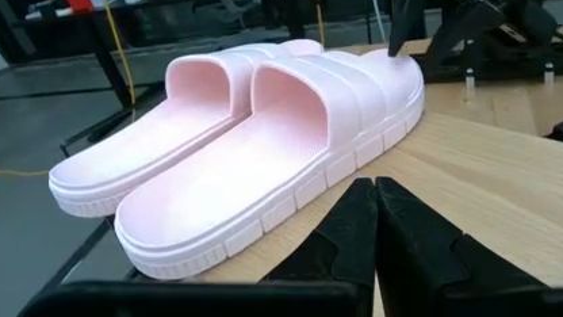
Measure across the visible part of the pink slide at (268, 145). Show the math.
Actual size ≈ 22.8 cm
Endpoints: (123, 245), (397, 57)
Size in the image = sqrt((397 - 123)^2 + (245 - 57)^2) = 332 px
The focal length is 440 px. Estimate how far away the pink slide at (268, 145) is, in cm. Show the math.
Distance from the camera = focal length * actual size / size in the image = 440 * 22.8 / 332 = 30.2 cm
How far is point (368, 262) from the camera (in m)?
0.065
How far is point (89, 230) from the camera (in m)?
2.012
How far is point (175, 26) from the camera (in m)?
3.710
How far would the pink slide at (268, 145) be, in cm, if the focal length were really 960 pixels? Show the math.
Distance from the camera = focal length * actual size / size in the image = 960 * 22.8 / 332 = 65.9 cm
